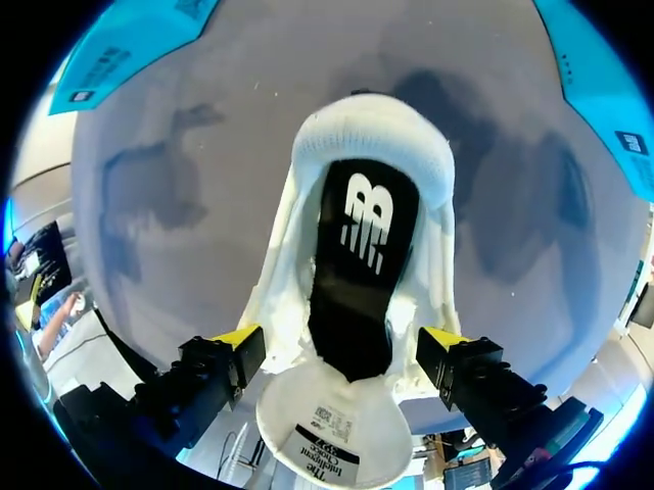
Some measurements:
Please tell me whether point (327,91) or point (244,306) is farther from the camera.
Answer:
point (244,306)
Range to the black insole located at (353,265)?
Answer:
about 0.137 m
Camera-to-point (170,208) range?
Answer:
about 0.178 m
